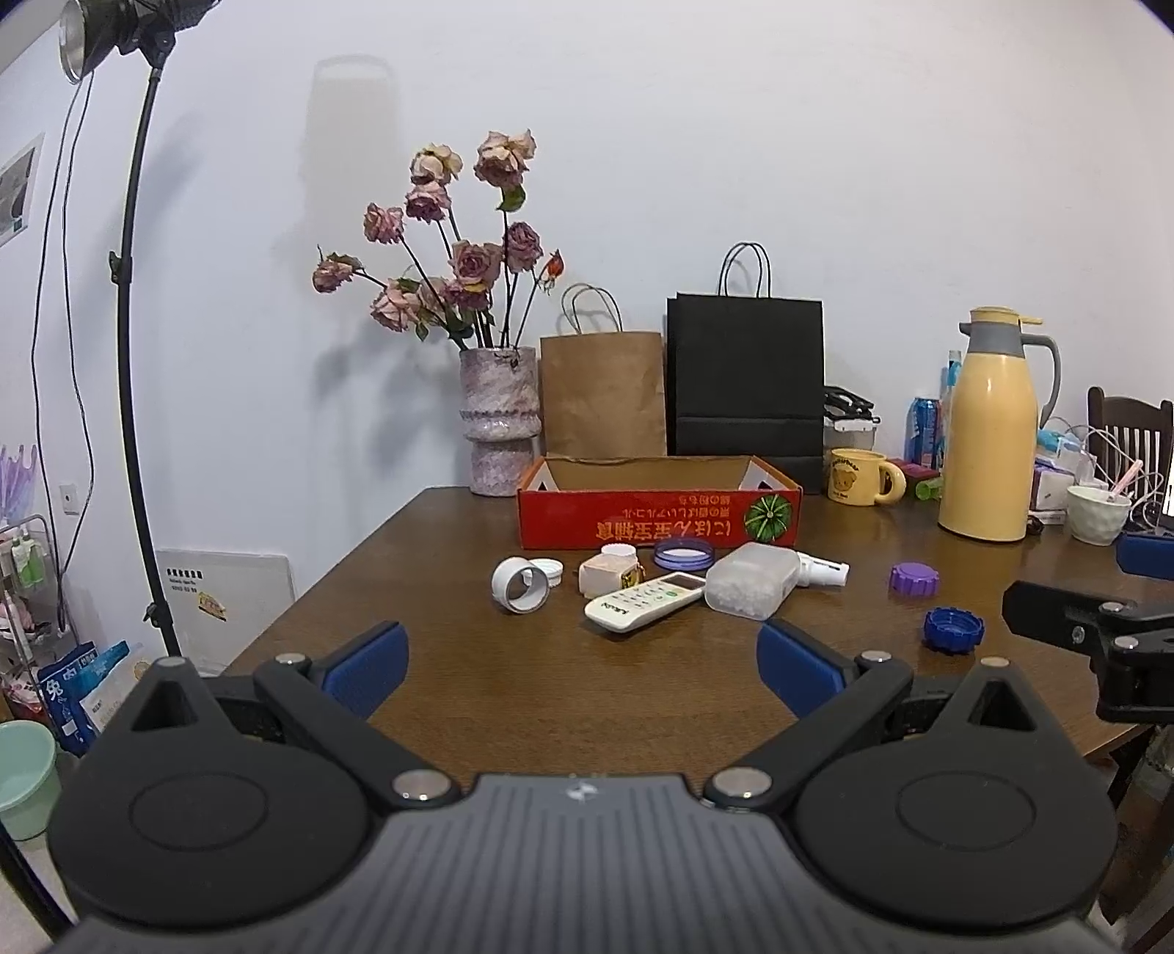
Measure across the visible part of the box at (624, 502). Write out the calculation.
Physical span ~ 32.6 cm
Edges: (518, 503), (800, 501)
Span in pixels = sqrt((800 - 518)**2 + (503 - 501)**2) = 282 px
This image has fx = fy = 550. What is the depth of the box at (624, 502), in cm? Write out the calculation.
Distance = focal length * physical span / span in pixels = 550 * 32.6 / 282 = 63.6 cm
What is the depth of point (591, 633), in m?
0.431
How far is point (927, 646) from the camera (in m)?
0.366
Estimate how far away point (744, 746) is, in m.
0.285
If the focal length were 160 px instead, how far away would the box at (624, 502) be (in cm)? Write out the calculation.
Distance = focal length * physical span / span in pixels = 160 * 32.6 / 282 = 18.5 cm
